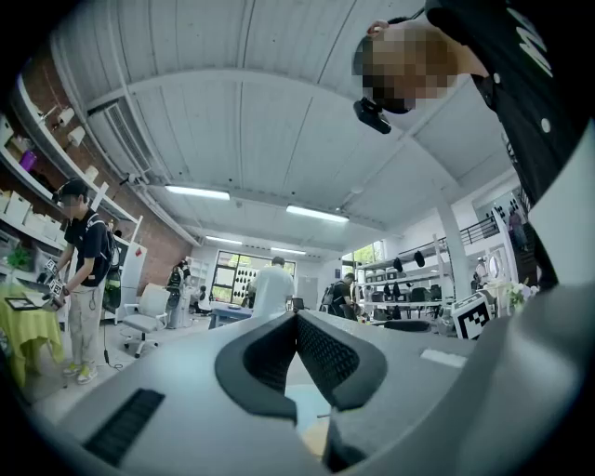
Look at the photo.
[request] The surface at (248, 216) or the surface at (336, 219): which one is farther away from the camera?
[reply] the surface at (248, 216)
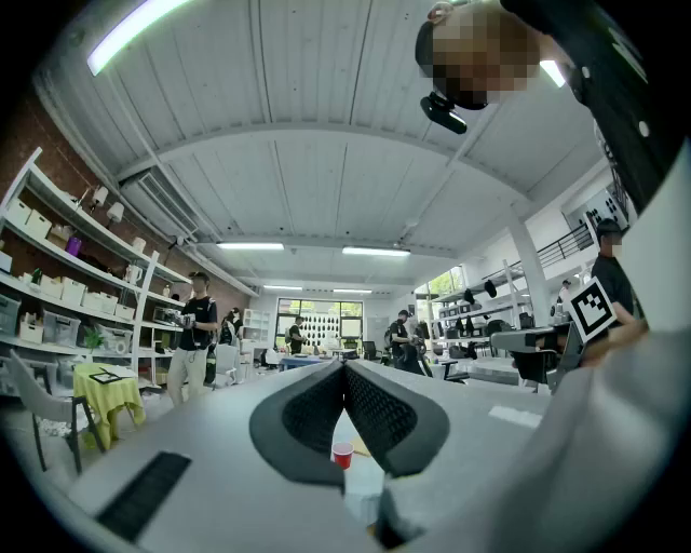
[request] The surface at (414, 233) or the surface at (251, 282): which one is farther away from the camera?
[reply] the surface at (251, 282)
